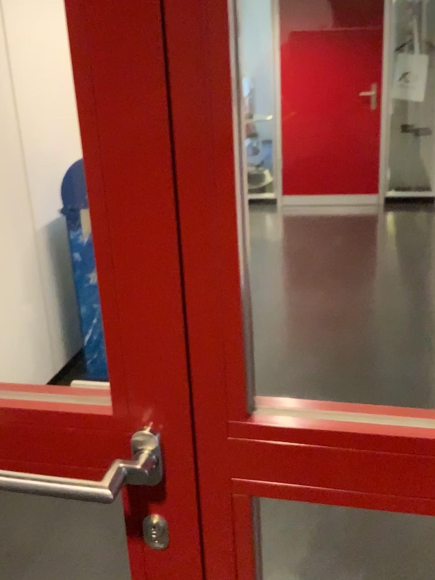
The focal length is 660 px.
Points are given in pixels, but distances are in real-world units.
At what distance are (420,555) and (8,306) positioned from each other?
5.91 ft

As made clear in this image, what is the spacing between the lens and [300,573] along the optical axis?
1.96 m

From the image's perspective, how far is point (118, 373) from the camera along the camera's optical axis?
0.71 meters

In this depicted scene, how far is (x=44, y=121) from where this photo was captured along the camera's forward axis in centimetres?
297

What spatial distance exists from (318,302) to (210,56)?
1.05 meters

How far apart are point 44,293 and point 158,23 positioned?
8.57 ft

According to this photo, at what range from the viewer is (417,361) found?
154 centimetres

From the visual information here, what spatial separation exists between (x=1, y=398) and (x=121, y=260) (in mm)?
249

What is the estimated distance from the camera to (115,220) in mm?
644

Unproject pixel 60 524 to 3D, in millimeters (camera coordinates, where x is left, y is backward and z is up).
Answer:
(530, -2227, -790)

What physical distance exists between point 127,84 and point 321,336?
109cm

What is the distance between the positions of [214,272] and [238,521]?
0.29 meters

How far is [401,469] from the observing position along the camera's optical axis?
0.68 m

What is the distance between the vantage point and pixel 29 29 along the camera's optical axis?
9.24 feet

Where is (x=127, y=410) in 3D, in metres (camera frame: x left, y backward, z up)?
(0.10, -0.72, -0.13)

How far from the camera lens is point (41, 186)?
3.00m

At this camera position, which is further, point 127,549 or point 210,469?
point 127,549

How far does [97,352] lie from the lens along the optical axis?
10.6ft

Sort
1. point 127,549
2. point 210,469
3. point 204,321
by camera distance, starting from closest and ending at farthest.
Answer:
1. point 204,321
2. point 210,469
3. point 127,549

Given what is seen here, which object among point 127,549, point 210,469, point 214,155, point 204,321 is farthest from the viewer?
point 127,549

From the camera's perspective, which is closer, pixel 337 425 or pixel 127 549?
pixel 337 425

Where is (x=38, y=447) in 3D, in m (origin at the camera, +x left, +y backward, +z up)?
(0.21, -0.77, -0.18)
